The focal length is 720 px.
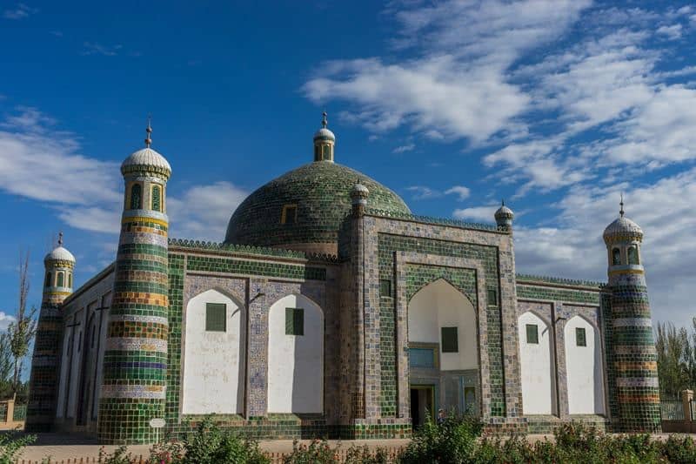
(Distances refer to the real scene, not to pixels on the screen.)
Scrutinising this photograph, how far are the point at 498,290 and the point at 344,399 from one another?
22.3ft

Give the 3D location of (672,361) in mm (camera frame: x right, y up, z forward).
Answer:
(19597, -7818, 43219)

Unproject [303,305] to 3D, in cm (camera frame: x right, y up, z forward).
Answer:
(-140, -228, 2236)

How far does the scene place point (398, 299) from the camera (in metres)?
22.6

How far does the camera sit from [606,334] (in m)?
28.3

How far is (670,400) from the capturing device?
33.6m

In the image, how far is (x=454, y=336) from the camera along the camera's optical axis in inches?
980

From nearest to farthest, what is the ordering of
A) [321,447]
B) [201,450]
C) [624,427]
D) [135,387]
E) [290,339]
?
[201,450] → [321,447] → [135,387] → [290,339] → [624,427]

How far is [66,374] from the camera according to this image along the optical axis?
87.7ft

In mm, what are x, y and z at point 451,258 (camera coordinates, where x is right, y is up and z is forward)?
(3477, -880, 24172)

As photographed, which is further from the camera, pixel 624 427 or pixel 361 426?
pixel 624 427

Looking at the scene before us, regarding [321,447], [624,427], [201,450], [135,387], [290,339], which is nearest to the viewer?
[201,450]

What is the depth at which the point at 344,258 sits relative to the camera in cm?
2309

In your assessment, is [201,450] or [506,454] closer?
[201,450]

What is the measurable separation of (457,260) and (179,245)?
929 cm

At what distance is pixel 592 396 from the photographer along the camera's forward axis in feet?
89.8

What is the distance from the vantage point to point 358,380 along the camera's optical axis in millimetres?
21500

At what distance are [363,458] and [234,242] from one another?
15.8 metres

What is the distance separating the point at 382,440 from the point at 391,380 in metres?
1.81

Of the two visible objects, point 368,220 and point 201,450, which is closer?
point 201,450

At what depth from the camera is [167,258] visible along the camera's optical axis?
20.1 meters

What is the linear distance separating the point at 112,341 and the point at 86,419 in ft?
18.3

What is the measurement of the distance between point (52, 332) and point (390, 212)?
14.9 meters
